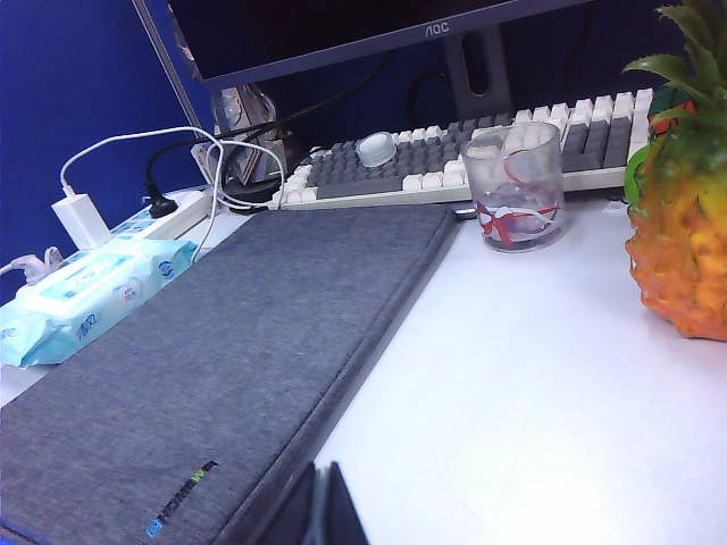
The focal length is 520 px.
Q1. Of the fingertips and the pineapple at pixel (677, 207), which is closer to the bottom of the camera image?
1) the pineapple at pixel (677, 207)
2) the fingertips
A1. 2

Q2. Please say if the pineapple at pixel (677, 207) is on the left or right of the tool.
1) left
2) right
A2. 2

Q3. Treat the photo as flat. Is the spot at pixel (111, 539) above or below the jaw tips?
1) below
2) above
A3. 1

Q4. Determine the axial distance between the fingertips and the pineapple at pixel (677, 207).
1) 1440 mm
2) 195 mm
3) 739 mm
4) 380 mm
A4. 2

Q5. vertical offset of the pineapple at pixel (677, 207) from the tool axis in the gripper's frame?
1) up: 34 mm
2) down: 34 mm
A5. 2

